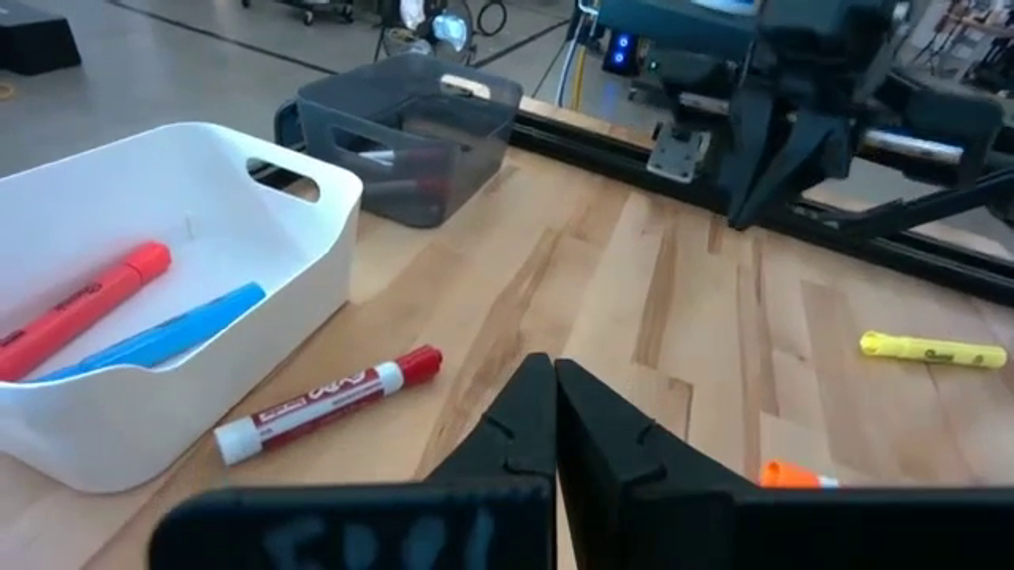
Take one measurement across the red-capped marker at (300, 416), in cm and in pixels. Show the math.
Actual size ~ 11.6 cm
Opposite edges: (219, 448), (440, 361)
Size in the image = sqrt((440 - 219)**2 + (448 - 361)**2) = 238 px
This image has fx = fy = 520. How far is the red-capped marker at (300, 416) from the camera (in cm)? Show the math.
Distance from the camera = focal length * actual size / size in the image = 520 * 11.6 / 238 = 25.3 cm
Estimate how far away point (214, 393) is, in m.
0.24
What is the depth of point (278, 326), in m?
0.27
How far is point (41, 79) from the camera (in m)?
2.27
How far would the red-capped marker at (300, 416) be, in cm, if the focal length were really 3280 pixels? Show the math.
Distance from the camera = focal length * actual size / size in the image = 3280 * 11.6 / 238 = 159.9 cm
